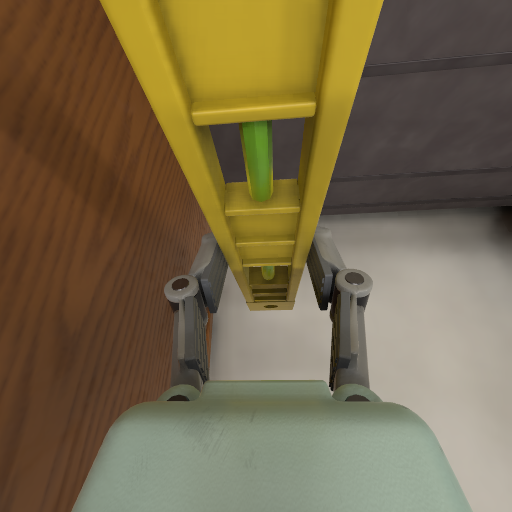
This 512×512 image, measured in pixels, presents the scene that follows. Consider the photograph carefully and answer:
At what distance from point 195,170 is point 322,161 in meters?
0.040

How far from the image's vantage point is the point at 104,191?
179mm

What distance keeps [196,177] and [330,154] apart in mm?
43

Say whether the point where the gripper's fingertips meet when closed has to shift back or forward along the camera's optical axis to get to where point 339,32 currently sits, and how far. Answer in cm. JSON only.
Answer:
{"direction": "back", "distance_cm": 9.3}

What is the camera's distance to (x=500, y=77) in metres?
0.266

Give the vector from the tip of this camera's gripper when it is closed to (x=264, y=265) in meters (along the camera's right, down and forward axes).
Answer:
(-0.001, 0.005, 0.013)

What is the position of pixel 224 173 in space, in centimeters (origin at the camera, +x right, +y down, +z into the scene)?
(-5.4, -14.1, 39.7)

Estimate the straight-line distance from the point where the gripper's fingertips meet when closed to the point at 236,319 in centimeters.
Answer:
34.7

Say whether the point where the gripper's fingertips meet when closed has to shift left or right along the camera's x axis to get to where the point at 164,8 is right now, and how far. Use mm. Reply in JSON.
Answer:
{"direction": "left", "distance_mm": 24}

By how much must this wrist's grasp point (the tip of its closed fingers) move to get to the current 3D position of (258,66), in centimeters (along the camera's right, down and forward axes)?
(-0.5, -4.5, -8.3)

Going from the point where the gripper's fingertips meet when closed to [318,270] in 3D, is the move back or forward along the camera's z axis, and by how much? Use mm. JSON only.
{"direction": "back", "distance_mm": 24}

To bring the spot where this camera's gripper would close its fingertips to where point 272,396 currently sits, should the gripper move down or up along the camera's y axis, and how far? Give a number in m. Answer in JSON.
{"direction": "down", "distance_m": 0.032}

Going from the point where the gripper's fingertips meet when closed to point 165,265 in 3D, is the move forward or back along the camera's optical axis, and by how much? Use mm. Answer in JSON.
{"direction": "forward", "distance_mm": 140}

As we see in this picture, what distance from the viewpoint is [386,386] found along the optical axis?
391 millimetres

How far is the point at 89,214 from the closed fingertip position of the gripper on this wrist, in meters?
0.130

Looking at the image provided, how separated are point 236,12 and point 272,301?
0.214m

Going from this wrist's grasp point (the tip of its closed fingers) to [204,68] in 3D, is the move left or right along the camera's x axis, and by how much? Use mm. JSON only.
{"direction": "left", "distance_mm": 18}

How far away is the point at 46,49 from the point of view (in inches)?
5.36

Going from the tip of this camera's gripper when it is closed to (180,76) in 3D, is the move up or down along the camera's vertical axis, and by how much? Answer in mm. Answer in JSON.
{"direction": "up", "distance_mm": 43}

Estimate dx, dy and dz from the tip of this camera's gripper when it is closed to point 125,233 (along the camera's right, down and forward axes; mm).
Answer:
(-121, -21, 67)
